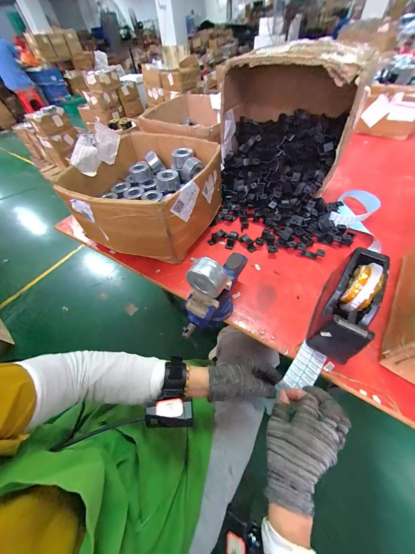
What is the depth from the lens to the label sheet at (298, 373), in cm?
33.5
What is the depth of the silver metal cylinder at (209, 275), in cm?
31.9
